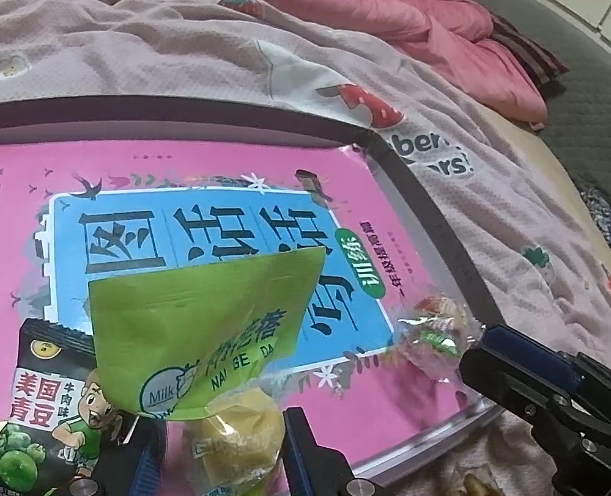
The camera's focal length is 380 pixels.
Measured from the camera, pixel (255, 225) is 20.8 centimetres away.
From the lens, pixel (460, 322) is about 17.5 centimetres away.
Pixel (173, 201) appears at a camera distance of 19.4 centimetres.
